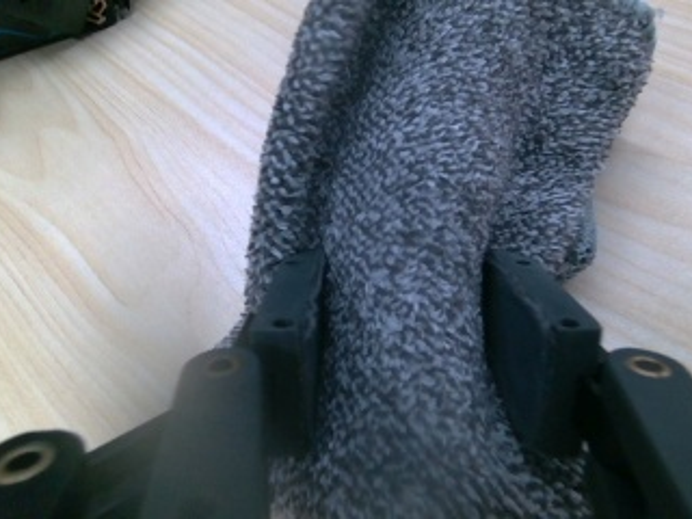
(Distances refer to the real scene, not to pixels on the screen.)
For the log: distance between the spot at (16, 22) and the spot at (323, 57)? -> about 184 millimetres
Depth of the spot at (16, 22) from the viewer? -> about 204 millimetres
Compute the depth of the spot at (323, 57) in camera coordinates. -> about 95 millimetres
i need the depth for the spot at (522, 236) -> about 103 millimetres
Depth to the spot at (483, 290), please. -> about 93 millimetres
